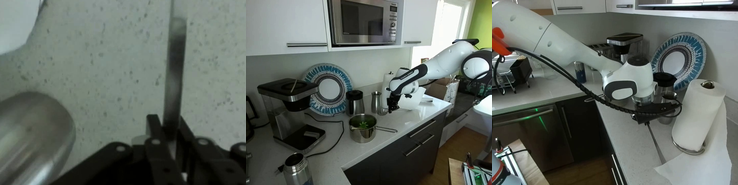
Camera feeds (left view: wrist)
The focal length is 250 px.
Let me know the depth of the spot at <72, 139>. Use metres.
It's about 0.238 metres away.
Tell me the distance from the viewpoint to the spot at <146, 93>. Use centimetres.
Around 20.9 centimetres.
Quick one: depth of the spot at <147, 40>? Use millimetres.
191 millimetres, roughly.
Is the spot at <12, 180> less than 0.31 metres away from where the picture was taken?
Yes
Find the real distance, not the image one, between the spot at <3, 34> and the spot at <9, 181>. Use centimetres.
About 9.8 centimetres.
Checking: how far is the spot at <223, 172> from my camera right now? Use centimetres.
The depth is 9.5 centimetres.
